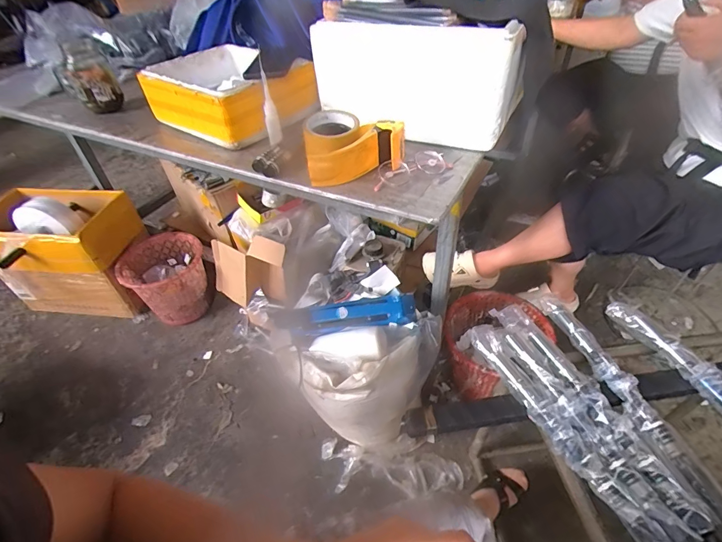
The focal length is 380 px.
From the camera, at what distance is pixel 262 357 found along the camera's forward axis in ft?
4.225

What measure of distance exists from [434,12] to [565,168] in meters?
1.444

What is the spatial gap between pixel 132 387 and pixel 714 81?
169.3cm

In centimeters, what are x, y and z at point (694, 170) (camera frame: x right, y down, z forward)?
(77.3, -23.3, 88.9)

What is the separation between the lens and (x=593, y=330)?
4.298 feet

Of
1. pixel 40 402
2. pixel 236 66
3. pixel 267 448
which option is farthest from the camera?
pixel 40 402

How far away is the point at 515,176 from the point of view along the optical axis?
6.247ft

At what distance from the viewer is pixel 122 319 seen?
143.0 centimetres

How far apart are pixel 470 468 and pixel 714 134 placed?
96.6 centimetres

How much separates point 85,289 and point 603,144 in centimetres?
212.1

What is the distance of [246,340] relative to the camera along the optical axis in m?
1.344

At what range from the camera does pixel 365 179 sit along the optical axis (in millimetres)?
590

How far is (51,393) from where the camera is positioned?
123.1 centimetres

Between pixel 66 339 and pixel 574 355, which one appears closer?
pixel 574 355

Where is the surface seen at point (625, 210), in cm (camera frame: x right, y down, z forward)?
(58.9, -13.5, 85.5)

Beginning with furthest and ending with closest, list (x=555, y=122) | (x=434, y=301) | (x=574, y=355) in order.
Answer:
(x=555, y=122) → (x=434, y=301) → (x=574, y=355)

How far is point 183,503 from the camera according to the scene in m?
0.326

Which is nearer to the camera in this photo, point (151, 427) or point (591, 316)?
point (151, 427)

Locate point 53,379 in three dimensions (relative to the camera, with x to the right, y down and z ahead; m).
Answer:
(-1.025, 0.362, 1.278)

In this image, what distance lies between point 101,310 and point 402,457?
1197mm

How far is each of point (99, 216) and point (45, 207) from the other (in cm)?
14.8

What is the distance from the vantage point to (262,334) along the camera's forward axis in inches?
52.64

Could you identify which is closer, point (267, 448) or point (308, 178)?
point (308, 178)
